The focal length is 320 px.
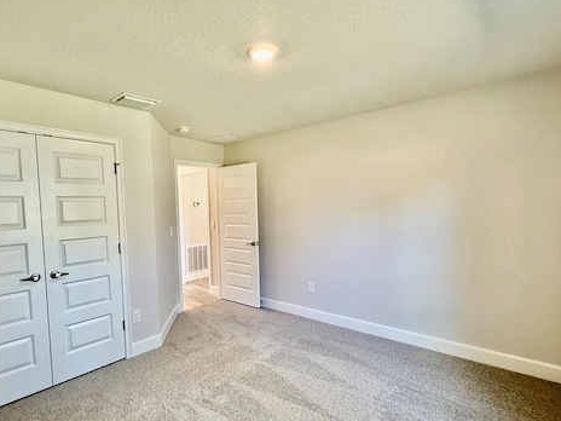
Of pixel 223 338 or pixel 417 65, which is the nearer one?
pixel 417 65

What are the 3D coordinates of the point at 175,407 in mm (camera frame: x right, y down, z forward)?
(-773, 1445, 2196)

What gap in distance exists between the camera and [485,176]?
2.95 metres

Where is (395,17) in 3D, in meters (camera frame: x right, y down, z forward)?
(0.59, -1.01, 1.80)

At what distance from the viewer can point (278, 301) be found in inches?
175

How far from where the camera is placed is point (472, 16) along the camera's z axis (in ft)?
6.06

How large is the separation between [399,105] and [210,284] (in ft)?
12.8

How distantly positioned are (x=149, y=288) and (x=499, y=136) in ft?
11.5

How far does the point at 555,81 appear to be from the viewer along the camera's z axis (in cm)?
267

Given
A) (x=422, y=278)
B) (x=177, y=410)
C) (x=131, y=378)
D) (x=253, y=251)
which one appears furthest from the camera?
(x=253, y=251)

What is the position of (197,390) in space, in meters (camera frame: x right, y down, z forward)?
(-0.67, 1.44, 2.42)

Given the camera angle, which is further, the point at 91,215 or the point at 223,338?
the point at 223,338

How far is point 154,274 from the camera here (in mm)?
3234

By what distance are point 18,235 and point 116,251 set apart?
789 millimetres

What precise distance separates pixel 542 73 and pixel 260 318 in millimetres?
3622

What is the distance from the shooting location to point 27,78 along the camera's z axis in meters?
2.21

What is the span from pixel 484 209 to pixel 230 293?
3.45 meters

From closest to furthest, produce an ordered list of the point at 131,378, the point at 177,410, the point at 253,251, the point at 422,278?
the point at 177,410 → the point at 131,378 → the point at 422,278 → the point at 253,251

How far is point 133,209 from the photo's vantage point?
3.03 metres

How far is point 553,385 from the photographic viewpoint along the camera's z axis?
262 cm

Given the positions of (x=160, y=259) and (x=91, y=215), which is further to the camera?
(x=160, y=259)

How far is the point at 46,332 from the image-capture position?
2385mm

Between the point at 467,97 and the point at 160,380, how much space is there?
3.64 m
